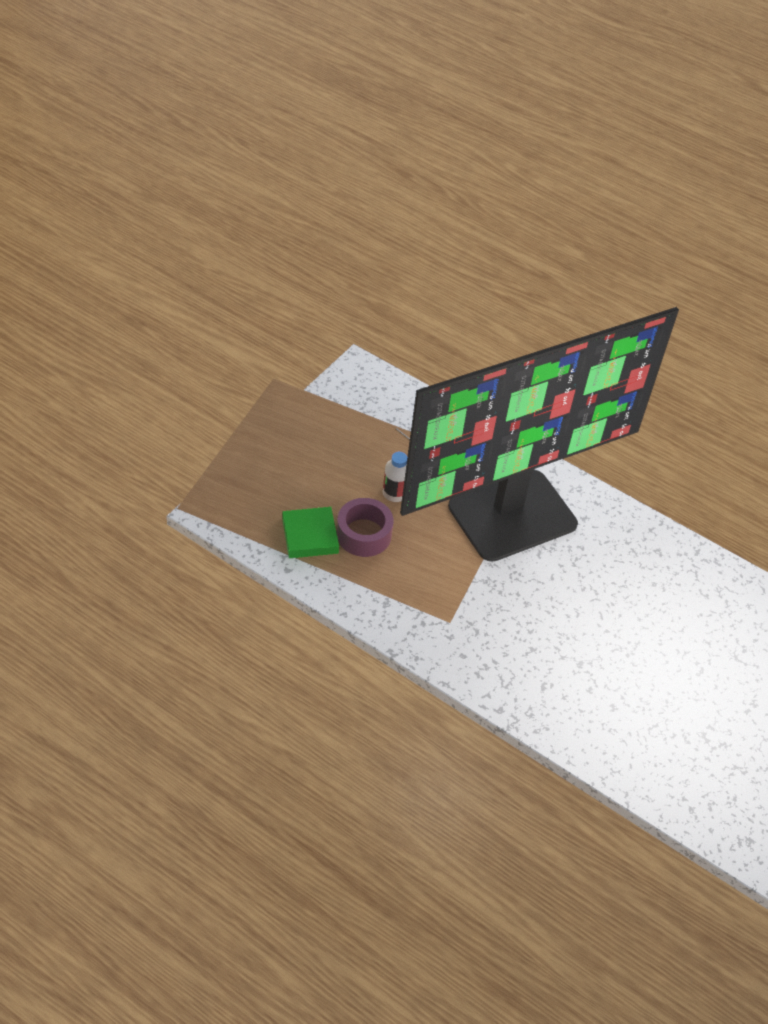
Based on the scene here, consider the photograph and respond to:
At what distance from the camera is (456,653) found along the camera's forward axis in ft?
7.762

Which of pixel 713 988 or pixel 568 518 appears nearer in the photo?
pixel 568 518

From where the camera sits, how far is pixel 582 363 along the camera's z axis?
2.289 metres

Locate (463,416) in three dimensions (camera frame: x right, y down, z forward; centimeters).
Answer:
(13.6, -16.4, 223.9)

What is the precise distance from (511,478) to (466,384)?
0.357m

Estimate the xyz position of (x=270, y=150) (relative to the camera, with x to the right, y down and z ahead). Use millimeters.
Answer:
(-415, -1322, 4776)

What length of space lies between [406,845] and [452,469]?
3.827 ft

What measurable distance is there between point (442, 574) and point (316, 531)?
25.3 centimetres

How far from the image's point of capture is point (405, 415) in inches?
107.32

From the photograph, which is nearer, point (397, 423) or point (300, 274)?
point (397, 423)

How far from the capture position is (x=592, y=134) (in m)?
4.984

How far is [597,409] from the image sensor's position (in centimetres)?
242.4

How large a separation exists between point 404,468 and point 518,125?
9.423 feet

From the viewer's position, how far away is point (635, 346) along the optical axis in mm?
2328

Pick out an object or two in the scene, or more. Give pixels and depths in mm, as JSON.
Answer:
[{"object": "monitor", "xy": [528, 431], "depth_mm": 2370}]

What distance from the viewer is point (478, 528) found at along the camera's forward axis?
2538 mm

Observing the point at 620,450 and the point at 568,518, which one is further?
the point at 620,450

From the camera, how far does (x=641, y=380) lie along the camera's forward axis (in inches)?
95.32
